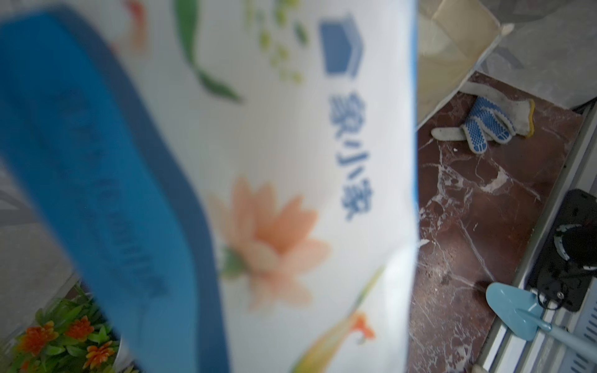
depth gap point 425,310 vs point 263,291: 24.8 cm.
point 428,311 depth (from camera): 37.5 cm.
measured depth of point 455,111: 46.9 cm.
